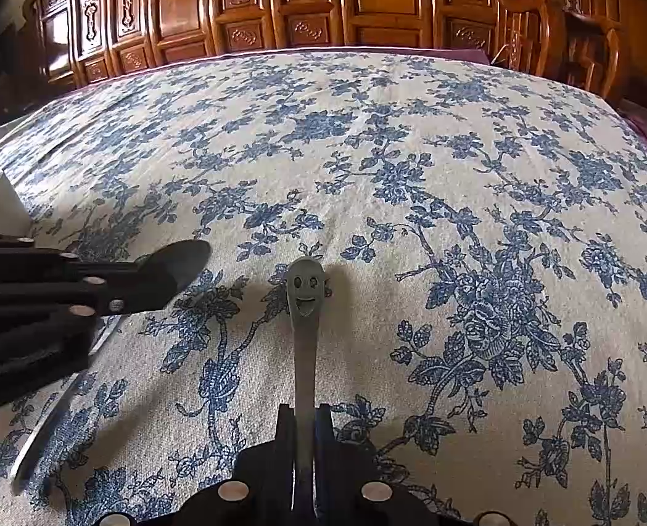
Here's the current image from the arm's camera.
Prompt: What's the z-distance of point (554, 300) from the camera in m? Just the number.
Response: 0.158

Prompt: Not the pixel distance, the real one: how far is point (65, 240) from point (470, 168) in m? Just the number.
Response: 0.287

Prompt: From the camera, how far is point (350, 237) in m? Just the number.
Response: 0.196

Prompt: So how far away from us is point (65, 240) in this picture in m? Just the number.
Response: 0.226

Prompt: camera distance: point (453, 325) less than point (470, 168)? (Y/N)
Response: Y.

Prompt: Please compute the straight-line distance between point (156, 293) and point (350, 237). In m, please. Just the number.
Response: 0.099

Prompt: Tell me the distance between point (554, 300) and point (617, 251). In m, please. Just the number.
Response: 0.077

